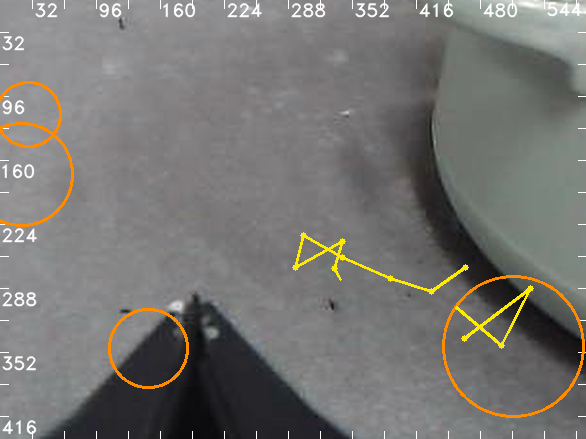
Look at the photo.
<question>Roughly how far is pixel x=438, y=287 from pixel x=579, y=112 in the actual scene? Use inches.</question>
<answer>My estimate is 4 in.</answer>
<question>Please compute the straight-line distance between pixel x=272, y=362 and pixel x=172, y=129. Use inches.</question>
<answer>6 in</answer>
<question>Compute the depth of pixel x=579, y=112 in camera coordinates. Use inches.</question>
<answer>About 10 in.</answer>
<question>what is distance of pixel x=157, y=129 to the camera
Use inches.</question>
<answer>Looks like 16 in.</answer>
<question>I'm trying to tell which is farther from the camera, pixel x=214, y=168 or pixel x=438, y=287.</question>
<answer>It would be pixel x=214, y=168.</answer>
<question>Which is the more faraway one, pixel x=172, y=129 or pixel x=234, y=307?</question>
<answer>pixel x=172, y=129</answer>
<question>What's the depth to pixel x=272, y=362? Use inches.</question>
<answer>The camera is 11 in from pixel x=272, y=362.</answer>
